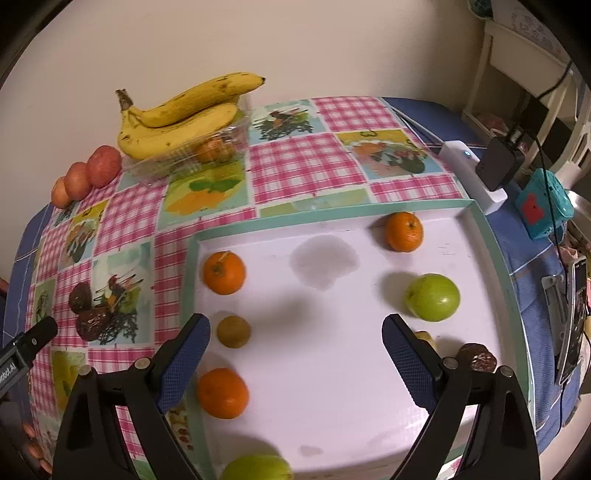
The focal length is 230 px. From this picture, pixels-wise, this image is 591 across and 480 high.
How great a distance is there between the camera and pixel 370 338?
16.4 cm

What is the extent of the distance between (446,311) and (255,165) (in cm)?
25.3

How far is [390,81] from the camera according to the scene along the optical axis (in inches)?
12.72

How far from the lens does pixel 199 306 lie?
178mm

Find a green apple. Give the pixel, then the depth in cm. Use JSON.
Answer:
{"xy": [432, 297], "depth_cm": 14.2}

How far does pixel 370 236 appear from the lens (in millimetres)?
203

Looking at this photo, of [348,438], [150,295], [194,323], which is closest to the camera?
[194,323]

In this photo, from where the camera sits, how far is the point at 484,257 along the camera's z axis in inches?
6.92

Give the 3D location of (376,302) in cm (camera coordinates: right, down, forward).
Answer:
(6.8, 4.1, 17.6)

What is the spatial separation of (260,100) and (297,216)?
0.29m

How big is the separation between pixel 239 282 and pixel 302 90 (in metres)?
0.36

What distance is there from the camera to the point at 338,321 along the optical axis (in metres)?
0.17

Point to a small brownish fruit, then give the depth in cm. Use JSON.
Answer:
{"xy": [233, 331], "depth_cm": 15.4}

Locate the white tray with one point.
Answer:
(495,236)

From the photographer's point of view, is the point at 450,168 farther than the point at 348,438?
Yes

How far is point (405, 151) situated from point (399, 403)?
29.4 cm

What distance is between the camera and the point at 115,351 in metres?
0.17

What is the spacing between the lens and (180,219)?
0.751 feet

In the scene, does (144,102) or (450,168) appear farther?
(144,102)

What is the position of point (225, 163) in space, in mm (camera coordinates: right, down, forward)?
(-90, -117, 271)
